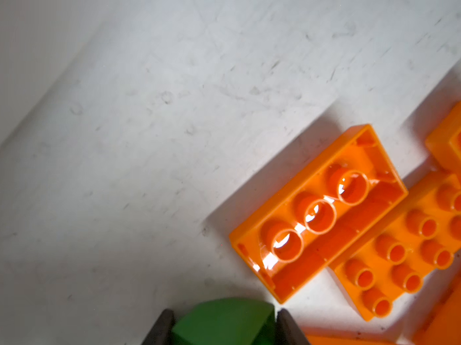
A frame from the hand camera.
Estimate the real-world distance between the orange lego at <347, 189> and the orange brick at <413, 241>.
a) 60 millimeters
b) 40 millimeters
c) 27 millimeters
b) 40 millimeters
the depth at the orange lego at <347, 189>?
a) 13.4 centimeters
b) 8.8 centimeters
b) 8.8 centimeters
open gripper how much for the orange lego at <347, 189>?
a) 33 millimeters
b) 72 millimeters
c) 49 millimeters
a) 33 millimeters
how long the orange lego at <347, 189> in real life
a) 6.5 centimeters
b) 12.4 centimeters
a) 6.5 centimeters
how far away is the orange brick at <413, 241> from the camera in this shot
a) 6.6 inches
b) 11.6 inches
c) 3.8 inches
c) 3.8 inches
